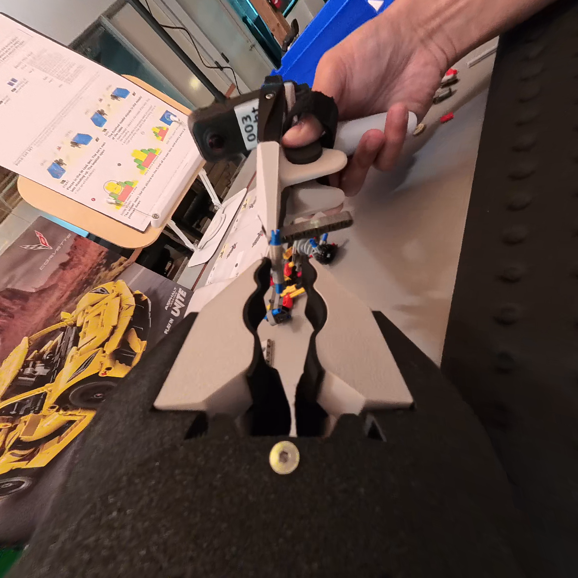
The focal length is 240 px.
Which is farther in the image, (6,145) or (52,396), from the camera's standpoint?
(6,145)

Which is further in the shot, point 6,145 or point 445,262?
point 6,145

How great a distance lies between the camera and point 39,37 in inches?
18.95

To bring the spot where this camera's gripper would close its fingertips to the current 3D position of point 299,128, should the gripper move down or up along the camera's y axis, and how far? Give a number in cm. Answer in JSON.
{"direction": "up", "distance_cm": 9.3}

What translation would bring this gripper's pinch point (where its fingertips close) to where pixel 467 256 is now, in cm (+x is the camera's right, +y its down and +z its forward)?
(10.0, -0.4, -1.7)

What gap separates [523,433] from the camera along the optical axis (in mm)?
89

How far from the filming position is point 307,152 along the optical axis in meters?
0.163

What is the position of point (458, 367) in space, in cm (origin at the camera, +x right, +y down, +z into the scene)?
(7.9, 3.7, 11.3)

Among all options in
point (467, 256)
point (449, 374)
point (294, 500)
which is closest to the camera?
point (294, 500)

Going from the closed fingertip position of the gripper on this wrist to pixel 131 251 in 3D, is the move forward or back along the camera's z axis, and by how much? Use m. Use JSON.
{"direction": "forward", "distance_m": 1.399}

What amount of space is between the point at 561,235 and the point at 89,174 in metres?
0.634

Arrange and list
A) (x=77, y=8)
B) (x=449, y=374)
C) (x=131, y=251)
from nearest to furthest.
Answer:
(x=449, y=374), (x=131, y=251), (x=77, y=8)

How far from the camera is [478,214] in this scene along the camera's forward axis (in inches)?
5.61

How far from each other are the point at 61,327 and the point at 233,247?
28.6cm

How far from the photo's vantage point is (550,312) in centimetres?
9.9

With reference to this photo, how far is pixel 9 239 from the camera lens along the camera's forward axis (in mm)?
3250

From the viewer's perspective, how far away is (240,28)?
4.375 metres

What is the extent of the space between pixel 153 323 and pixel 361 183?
0.412m

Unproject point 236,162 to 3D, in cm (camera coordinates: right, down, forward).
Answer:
(-85.7, -207.1, 397.7)

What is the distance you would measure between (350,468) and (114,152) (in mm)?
632

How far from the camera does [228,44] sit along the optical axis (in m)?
4.257

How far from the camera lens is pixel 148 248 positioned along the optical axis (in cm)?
176.5

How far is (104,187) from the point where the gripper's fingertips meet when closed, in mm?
498

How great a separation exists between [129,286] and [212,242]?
0.226 m

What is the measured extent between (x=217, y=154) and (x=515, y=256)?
0.834ft

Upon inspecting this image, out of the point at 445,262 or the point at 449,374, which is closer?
the point at 449,374

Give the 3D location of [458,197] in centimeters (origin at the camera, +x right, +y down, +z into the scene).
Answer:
(12.5, -6.8, 17.9)
